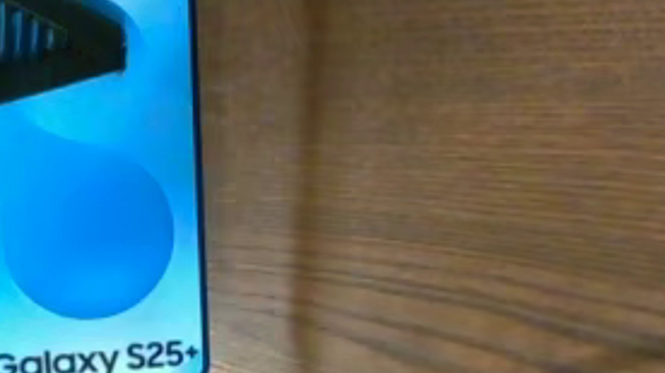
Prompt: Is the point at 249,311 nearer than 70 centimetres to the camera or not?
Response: yes

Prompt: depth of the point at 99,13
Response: 23.0 centimetres.

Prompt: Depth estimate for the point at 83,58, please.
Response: Looks like 22.7 centimetres.

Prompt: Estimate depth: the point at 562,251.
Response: Depth: 22.7 centimetres.

